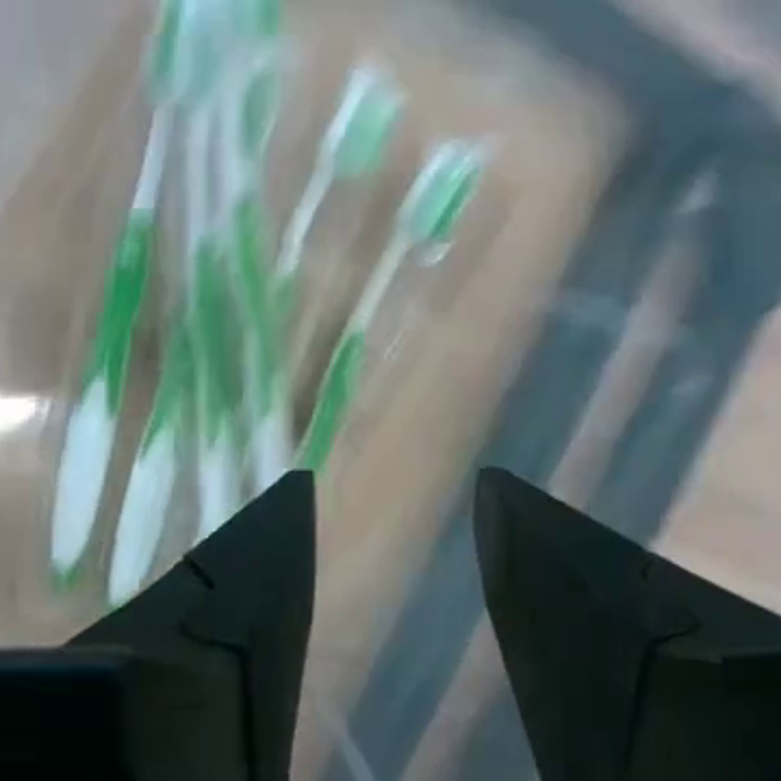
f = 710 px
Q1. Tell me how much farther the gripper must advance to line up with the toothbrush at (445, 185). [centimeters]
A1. Roughly 14.8 cm

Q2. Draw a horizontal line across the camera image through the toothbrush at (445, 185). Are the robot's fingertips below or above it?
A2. Below

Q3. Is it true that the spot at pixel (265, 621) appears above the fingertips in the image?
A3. No

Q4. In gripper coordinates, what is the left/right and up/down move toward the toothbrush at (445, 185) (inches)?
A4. 0.9 in to the right and 1.4 in up

